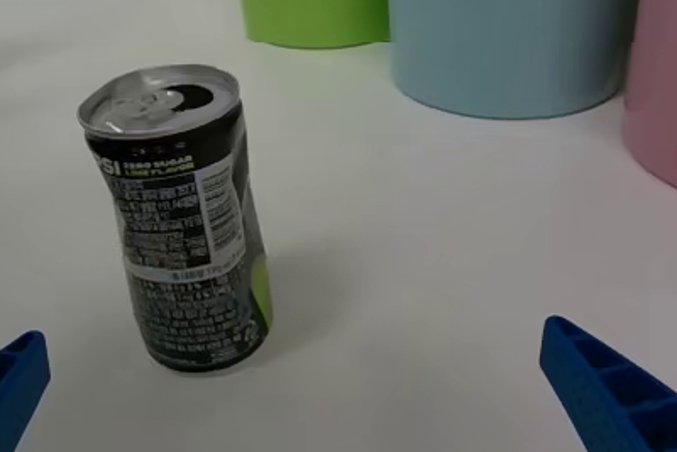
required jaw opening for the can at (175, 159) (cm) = 5
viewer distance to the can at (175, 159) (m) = 0.20
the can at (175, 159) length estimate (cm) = 11
